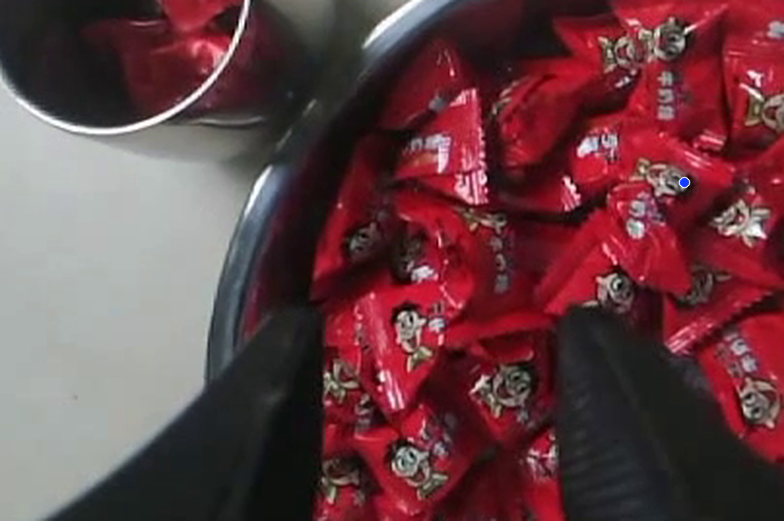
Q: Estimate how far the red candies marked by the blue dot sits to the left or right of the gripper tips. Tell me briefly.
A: Estimate: 5.9 centimetres right.
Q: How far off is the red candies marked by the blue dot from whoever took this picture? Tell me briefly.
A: About 23.0 centimetres from the camera.
